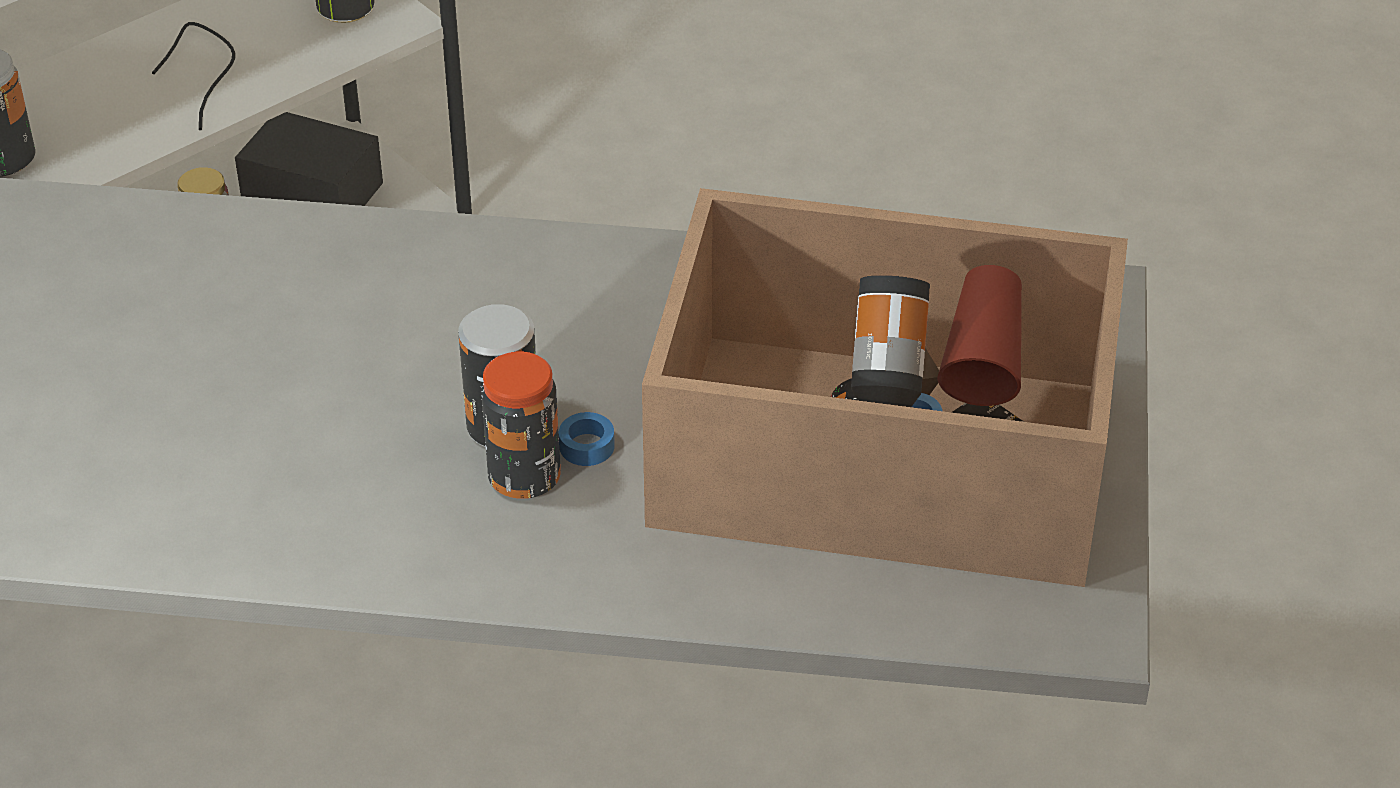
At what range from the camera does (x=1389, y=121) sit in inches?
143.57

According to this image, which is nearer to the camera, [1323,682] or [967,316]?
[967,316]

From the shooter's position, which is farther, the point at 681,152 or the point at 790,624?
the point at 681,152

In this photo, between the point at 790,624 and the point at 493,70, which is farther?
the point at 493,70

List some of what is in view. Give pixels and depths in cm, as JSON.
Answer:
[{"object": "bottle", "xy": [890, 340], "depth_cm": 214.7}]

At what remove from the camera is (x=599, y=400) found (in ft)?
7.680

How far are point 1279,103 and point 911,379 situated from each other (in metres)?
1.710

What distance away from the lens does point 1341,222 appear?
3.484m

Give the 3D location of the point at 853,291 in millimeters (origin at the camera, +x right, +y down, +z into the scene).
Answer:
(139, -93, 2325)

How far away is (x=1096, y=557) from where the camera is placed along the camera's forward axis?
219.9cm

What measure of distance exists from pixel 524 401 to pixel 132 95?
1.197 m

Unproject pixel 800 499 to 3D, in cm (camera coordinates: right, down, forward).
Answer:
(8.5, 8.9, 216.6)

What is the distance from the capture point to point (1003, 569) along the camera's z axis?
217.8 centimetres

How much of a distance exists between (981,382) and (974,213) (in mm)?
1294

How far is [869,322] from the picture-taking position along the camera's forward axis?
2156 millimetres

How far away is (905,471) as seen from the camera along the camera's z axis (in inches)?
83.48

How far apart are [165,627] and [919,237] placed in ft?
3.732

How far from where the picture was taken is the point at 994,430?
2.070 meters
